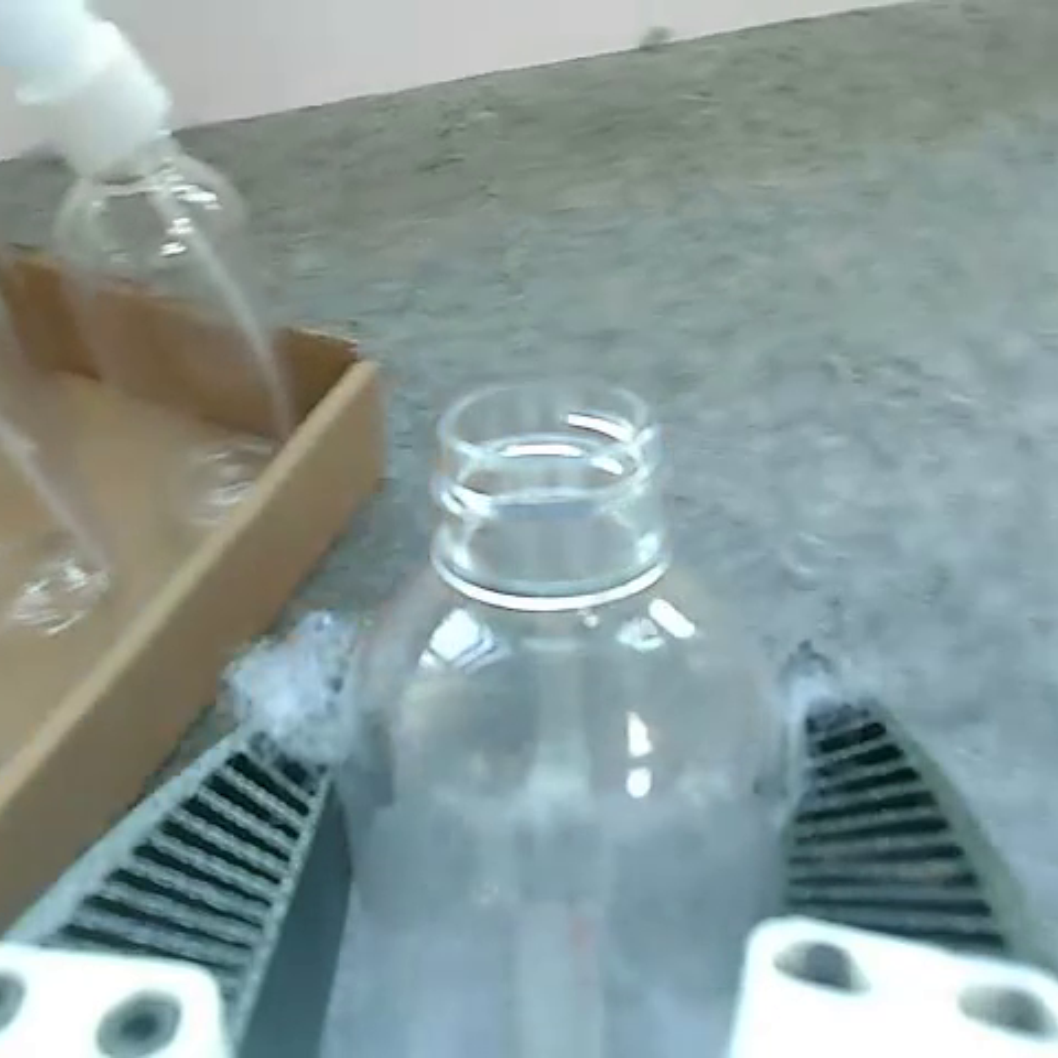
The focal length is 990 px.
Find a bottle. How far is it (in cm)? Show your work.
Pixel: (567, 772)
Opposite edges: (355, 716), (783, 730)
Span in pixels = √((783 − 355)² + (730 − 716)²) = 428 px
Physical span ≈ 4.7 cm
Depth = focal length × physical span / span in pixels = 990 × 4.7 / 428 = 10.9 cm
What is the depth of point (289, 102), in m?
0.424
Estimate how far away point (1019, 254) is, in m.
0.326
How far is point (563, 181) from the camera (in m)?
0.376
